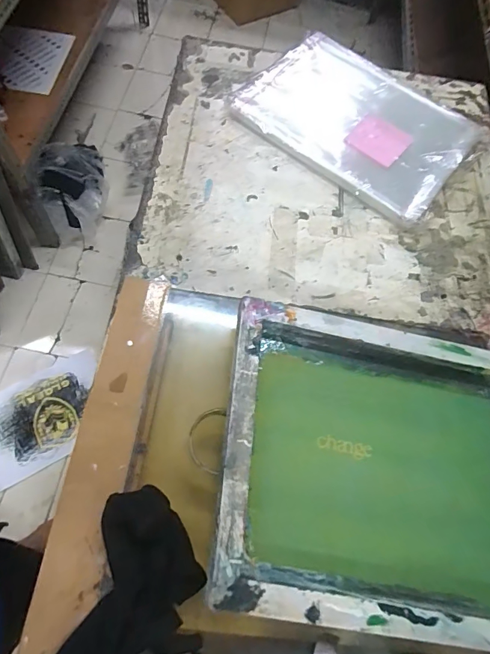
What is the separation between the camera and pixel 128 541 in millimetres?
492

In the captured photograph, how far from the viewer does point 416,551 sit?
1.749 ft

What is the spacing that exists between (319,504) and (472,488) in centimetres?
22.3

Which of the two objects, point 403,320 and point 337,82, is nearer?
point 403,320

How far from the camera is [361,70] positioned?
0.82 metres

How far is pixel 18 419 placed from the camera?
48.56 inches

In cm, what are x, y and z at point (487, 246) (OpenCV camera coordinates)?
(44.3, -15.1, 74.4)

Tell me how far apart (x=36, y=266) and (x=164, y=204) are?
91.8 centimetres

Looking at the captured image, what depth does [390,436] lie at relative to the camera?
22.82 inches

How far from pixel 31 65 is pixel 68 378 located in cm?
106.2

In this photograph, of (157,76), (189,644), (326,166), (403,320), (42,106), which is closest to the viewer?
(189,644)

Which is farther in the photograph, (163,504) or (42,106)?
(42,106)

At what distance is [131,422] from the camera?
558mm

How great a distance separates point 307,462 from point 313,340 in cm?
16.8

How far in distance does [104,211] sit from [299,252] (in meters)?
1.07

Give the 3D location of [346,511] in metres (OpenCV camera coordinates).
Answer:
(0.127, 0.232, 0.528)

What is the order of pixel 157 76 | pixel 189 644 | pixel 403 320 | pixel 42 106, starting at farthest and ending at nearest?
pixel 157 76, pixel 42 106, pixel 403 320, pixel 189 644

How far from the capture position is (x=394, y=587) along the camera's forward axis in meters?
0.51

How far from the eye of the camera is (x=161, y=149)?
0.72 metres

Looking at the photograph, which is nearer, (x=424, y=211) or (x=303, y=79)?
(x=424, y=211)

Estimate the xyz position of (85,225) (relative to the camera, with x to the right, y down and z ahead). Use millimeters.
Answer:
(-615, -391, 1448)

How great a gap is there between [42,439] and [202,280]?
36.11 inches

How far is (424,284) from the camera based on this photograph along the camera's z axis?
701 millimetres
